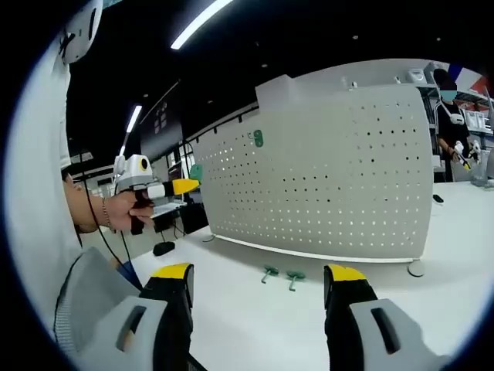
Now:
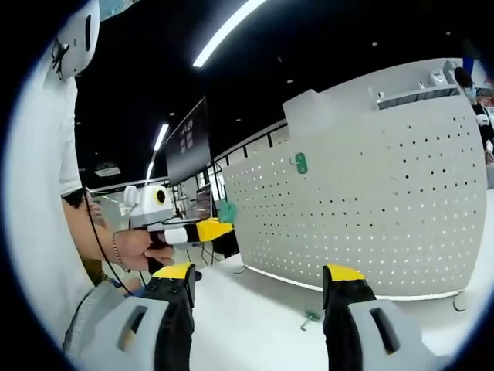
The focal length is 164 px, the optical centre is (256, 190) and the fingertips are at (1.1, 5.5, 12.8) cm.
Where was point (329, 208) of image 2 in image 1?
[291, 185]
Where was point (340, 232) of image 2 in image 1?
[301, 206]
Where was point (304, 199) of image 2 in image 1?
[269, 177]
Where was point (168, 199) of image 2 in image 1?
[149, 167]
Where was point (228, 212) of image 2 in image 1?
[197, 171]
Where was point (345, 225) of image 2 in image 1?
[305, 200]
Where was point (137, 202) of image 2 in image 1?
[124, 169]
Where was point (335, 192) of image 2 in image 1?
[298, 171]
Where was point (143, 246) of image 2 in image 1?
[128, 206]
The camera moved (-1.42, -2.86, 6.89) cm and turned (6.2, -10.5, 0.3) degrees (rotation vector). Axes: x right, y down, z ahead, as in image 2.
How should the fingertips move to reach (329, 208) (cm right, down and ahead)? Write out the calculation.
Same point in image 1: (291, 185)
Lens distortion: too large to triangulate
Estimated depth ~ 30.2 cm
Right of the camera ~ 14.6 cm
Down from the camera ~ 3.6 cm
From the fingertips = (right, down, depth) - fingertips = (14.6, 3.6, 30.2) - (1.1, 5.5, 12.8) = (13.5, -1.9, 17.4) cm
Between the fingers? no
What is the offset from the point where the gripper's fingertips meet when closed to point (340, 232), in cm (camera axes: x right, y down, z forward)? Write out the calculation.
Same point in image 1: (301, 206)
Lens distortion: too large to triangulate
Estimated depth ~ 28.8 cm
Right of the camera ~ 16.9 cm
Down from the camera ~ 8.4 cm
From the fingertips = (right, down, depth) - fingertips = (16.9, 8.4, 28.8) - (1.1, 5.5, 12.8) = (15.8, 2.9, 16.0) cm
Between the fingers? no
